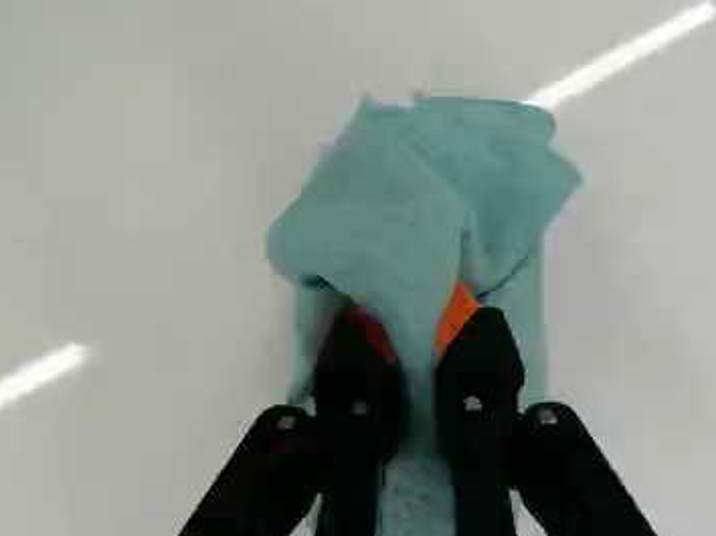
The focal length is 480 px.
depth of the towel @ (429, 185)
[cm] Seen from the camera, the towel @ (429, 185) lies at a depth of 14.7 centimetres.
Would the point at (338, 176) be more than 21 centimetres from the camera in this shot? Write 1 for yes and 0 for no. 0
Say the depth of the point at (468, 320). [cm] The range from the camera to the point at (468, 320) is 13.7 centimetres.
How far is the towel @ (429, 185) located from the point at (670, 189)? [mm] The segment joining the towel @ (429, 185) and the point at (670, 189) has a length of 202 millimetres.
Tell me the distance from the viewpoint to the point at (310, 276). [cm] From the lens, the point at (310, 276) is about 15.0 centimetres away.
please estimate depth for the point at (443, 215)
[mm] The camera sees the point at (443, 215) at a depth of 143 millimetres.
